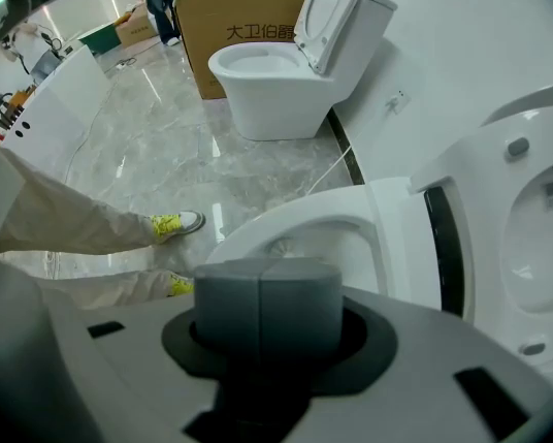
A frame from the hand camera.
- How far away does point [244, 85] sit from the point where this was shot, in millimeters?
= 400
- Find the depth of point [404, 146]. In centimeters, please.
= 39.5
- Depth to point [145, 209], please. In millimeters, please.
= 623
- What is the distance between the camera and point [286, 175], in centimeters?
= 72.4
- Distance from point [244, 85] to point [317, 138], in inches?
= 20.3
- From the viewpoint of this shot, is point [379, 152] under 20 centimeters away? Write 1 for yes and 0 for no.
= 0
